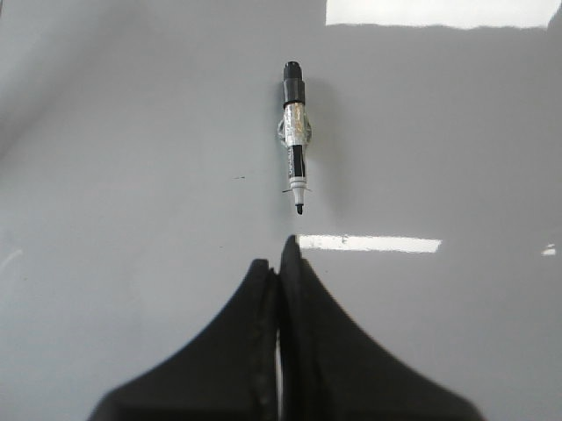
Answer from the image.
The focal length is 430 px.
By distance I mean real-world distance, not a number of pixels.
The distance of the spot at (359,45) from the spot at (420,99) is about 3.0 in.
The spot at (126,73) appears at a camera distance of 15.8 in.
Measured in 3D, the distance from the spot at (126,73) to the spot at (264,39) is 5.2 in.
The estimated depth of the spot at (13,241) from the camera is 14.4 in.
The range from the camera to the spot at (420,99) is 15.8 in.
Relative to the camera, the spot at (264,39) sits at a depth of 16.2 in.
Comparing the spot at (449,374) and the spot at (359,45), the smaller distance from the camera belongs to the spot at (449,374).
